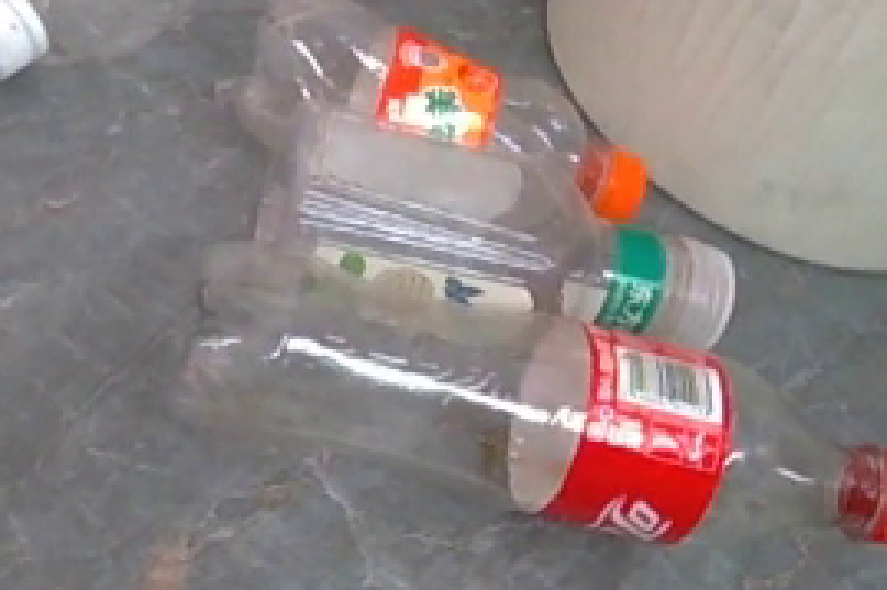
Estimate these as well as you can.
Input: Up or down in the image: which way must the orange-label bottle @ (x=420, y=87) move to reach the red-label bottle @ (x=631, y=440)?
(1) up (2) down
Output: 2
Input: Toward the green-cap bottle @ (x=466, y=265) in the image: is the orange-label bottle @ (x=420, y=87) moved up or down?
(1) up (2) down
Output: 2
Input: When the green-cap bottle @ (x=466, y=265) is moved to the red-label bottle @ (x=631, y=440), does it go right or left in the photo?
(1) right (2) left
Output: 1
